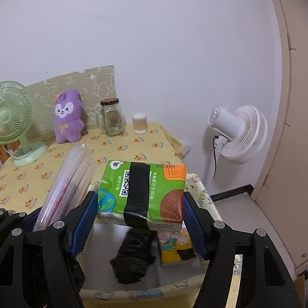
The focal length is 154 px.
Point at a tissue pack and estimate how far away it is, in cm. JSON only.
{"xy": [143, 191], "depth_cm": 11.3}
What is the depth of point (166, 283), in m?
0.151
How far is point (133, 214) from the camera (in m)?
0.104
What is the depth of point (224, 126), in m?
0.547
